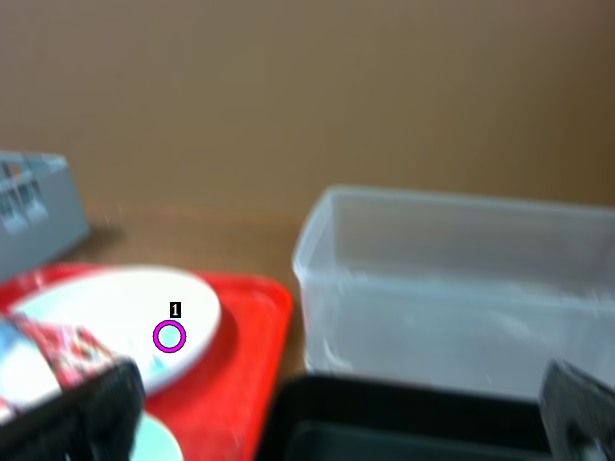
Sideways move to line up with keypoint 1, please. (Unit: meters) left 0.155 m
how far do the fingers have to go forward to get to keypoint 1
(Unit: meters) approximately 0.223 m
